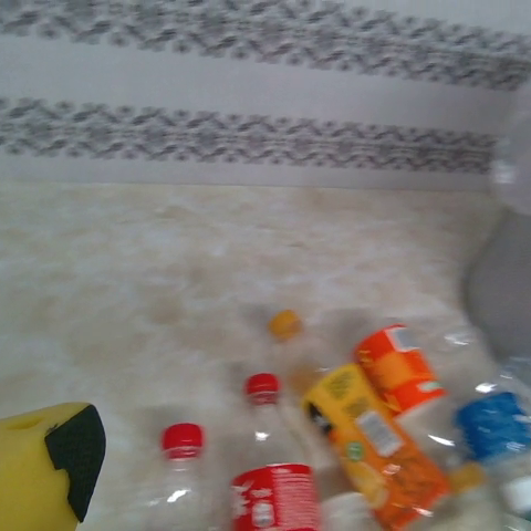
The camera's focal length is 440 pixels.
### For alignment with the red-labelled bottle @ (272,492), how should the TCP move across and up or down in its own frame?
Left by 30mm / down by 191mm

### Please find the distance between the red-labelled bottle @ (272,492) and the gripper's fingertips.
About 231mm

